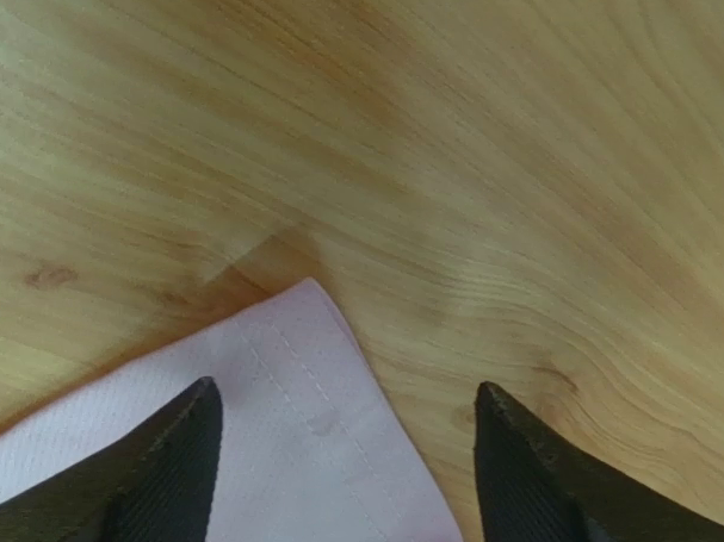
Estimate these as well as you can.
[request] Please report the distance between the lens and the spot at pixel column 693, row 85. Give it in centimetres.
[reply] 14.8
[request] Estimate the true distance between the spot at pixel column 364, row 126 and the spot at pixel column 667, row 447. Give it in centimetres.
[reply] 12.3
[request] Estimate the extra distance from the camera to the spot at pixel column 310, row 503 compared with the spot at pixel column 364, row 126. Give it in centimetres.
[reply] 4.3
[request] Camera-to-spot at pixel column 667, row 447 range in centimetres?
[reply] 20.0
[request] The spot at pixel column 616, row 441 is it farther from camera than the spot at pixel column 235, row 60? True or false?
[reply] True.
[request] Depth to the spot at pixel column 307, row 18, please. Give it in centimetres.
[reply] 12.8
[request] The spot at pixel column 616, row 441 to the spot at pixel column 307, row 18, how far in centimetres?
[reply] 13.0
